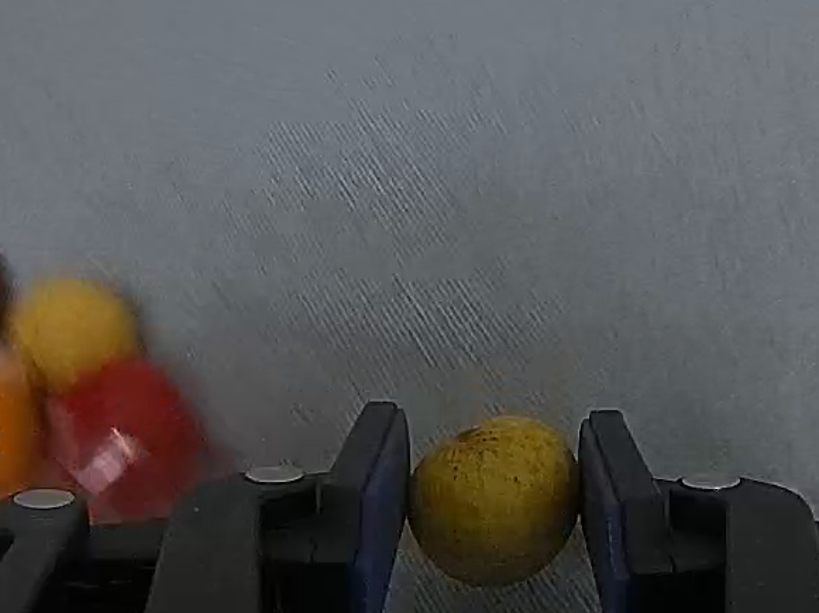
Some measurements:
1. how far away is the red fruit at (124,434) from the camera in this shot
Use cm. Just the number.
20.1
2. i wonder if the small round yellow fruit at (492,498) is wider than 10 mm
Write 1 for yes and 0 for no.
1
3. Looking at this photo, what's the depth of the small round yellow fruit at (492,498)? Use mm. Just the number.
125
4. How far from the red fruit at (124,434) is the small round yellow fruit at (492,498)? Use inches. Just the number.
4.2
